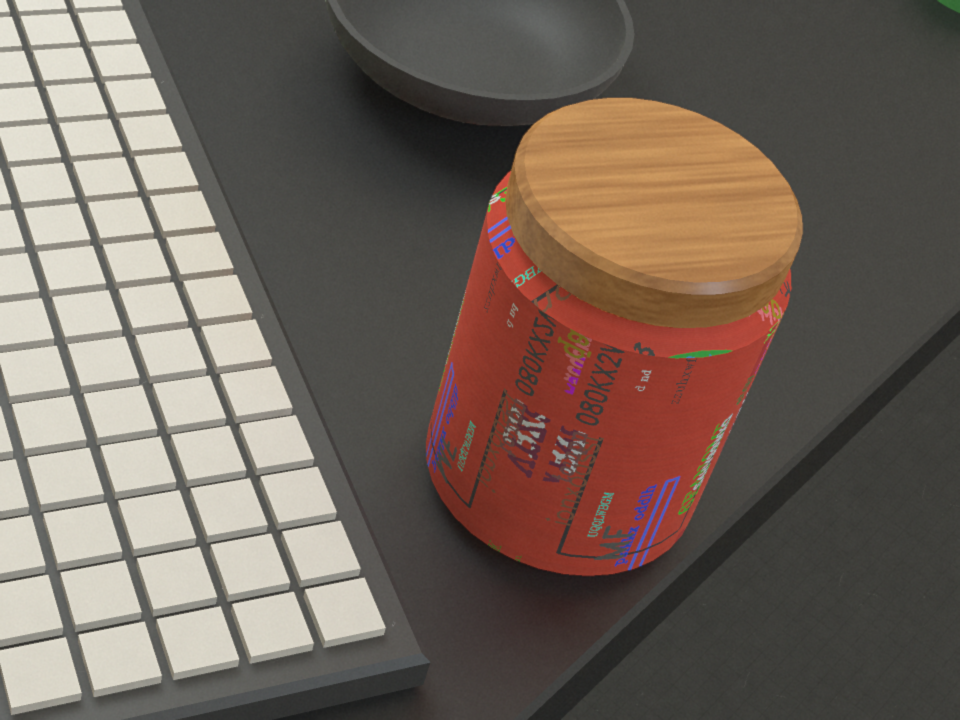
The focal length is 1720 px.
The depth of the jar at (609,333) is 0.409m.
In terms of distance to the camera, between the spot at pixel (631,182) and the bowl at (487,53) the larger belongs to the bowl at (487,53).
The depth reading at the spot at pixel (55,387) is 0.464m.
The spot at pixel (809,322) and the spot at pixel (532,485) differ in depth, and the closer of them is the spot at pixel (532,485).
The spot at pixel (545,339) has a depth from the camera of 0.417m.
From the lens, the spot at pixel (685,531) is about 0.497m away.
